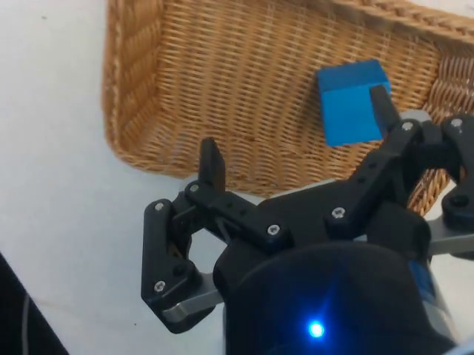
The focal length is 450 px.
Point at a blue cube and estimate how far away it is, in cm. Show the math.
Pixel: (352, 111)
Opposite edges: (350, 63), (361, 142)
Size in pixels = √((361 − 350)² + (142 − 63)²) = 80 px
Real size ≈ 6.8 cm
Distance from the camera = focal length × real size / size in pixels = 450 × 6.8 / 80 = 38.2 cm
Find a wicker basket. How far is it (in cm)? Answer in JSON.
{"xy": [215, 80], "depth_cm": 40.0}
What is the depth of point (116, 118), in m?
0.374
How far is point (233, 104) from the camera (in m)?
0.413
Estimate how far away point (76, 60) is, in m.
0.413
